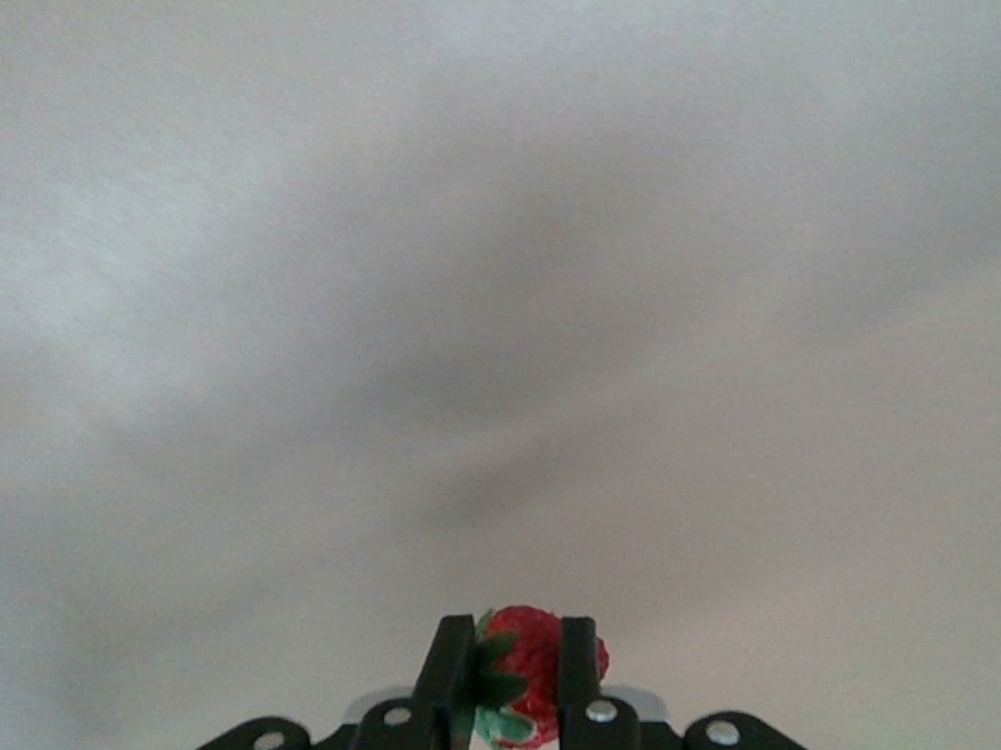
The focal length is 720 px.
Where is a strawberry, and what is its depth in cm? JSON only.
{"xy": [516, 634], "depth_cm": 17.5}
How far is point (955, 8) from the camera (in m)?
0.235
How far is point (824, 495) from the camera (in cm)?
32.9
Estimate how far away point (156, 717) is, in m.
0.423
